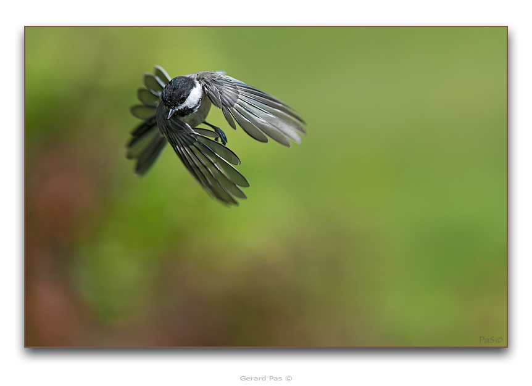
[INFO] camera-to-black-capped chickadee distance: 388 millimetres
